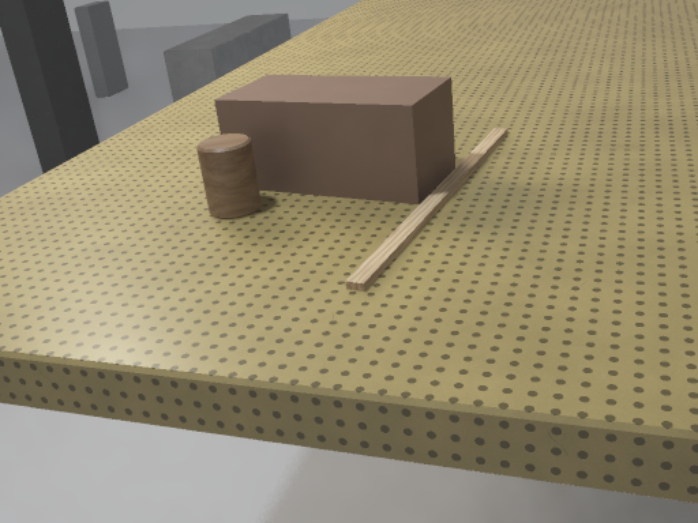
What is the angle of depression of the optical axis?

26 deg.

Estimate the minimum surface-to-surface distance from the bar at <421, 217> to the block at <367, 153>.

0.004 m.

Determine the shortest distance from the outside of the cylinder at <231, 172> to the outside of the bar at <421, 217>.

0.094 m.

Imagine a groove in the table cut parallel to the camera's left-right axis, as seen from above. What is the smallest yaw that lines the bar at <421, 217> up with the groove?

64 deg.

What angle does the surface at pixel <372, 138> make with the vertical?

0 deg.

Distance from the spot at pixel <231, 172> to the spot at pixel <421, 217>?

0.110 m.

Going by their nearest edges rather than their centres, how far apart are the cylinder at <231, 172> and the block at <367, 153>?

0.015 m.

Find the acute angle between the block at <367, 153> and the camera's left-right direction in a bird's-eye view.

27 deg.

